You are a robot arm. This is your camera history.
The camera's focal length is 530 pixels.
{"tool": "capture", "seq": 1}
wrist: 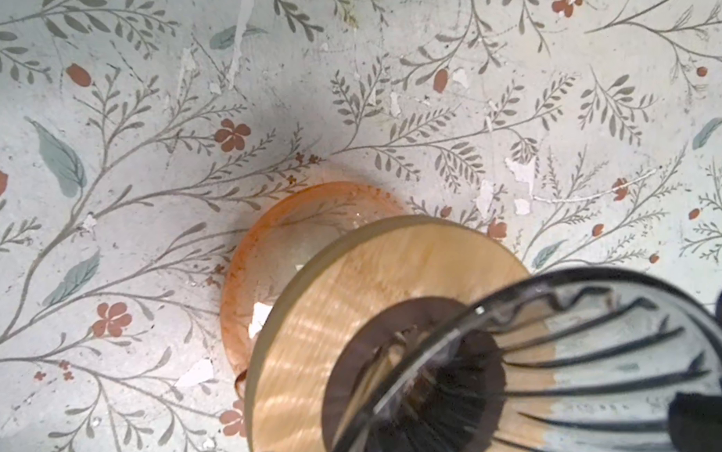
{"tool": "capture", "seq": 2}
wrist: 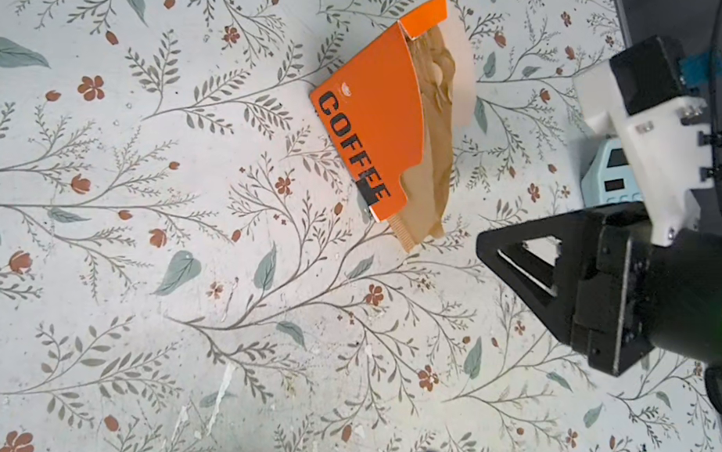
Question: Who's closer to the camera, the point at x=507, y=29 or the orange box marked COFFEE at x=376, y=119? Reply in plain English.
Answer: Should be the orange box marked COFFEE at x=376, y=119.

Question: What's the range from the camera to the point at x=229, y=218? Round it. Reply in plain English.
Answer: 37 centimetres, roughly.

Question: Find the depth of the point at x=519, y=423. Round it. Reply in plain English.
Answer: It's about 47 centimetres away.

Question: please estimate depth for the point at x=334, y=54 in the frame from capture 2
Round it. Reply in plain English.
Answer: 43 centimetres, roughly.

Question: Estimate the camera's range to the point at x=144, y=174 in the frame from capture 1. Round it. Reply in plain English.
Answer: Estimated at 21 centimetres.

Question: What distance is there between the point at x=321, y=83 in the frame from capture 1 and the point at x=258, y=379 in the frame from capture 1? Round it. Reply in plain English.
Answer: Roughly 13 centimetres.

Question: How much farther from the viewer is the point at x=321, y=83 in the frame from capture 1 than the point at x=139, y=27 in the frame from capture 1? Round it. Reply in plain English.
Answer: Roughly 3 centimetres.

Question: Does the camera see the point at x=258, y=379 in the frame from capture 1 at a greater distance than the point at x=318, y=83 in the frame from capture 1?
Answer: no

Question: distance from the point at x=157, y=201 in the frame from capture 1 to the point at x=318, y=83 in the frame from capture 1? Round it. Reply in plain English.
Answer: About 8 centimetres.

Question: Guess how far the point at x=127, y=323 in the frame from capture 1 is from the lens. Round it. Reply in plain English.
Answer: About 22 centimetres.

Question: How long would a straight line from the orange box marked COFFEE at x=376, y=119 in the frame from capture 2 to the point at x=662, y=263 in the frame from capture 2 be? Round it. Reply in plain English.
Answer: Around 19 centimetres.

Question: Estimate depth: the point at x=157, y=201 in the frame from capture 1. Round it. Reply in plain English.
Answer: About 22 centimetres from the camera.

